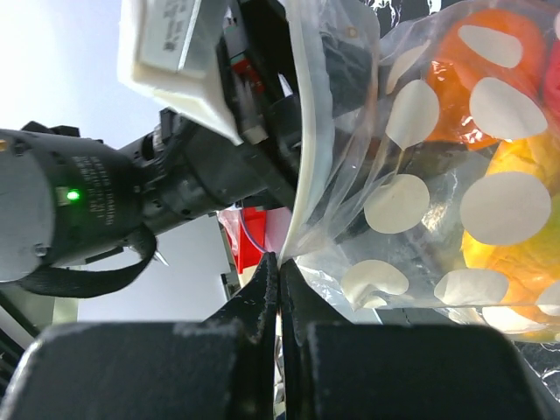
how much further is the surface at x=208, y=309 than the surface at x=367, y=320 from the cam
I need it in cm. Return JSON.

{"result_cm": 189.4}

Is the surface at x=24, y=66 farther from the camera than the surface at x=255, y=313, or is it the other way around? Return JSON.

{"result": "surface at x=24, y=66"}

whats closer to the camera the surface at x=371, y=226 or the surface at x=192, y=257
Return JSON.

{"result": "surface at x=371, y=226"}

